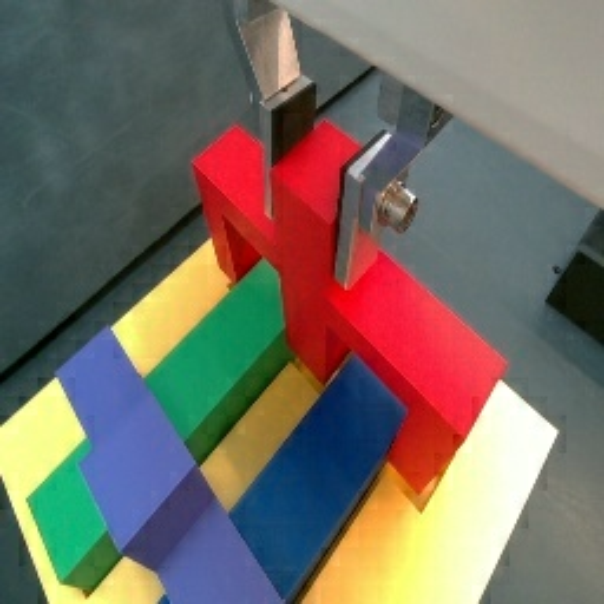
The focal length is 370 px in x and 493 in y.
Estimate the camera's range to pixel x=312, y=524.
0.160 meters.
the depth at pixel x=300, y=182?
0.131 meters.
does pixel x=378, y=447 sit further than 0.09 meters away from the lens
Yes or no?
Yes.
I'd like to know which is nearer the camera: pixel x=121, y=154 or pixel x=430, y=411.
Pixel x=430, y=411.
